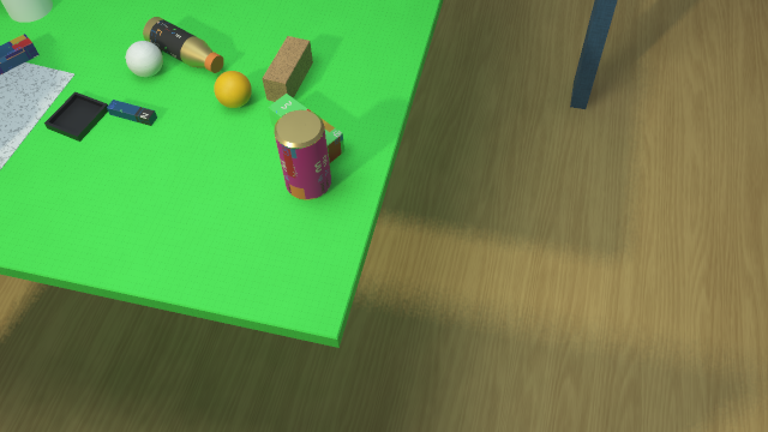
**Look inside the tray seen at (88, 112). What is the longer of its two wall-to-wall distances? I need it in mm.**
64 mm

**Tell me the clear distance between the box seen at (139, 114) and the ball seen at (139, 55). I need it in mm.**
56 mm

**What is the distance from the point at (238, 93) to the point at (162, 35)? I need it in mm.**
189 mm

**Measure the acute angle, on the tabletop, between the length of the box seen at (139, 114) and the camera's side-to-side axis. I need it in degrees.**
20°

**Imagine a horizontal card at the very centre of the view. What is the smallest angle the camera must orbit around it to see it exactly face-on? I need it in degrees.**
35°

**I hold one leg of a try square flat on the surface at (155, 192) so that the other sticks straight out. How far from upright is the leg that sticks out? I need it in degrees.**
0°

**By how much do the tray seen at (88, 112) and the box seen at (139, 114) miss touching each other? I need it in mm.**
6 mm

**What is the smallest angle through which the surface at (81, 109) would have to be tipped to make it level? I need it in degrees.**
0°

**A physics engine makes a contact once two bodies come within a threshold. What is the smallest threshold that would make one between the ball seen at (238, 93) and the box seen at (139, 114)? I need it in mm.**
95 mm

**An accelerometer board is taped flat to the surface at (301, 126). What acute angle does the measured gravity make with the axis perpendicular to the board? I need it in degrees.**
0°

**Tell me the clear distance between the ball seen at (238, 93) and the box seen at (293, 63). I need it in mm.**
20 mm

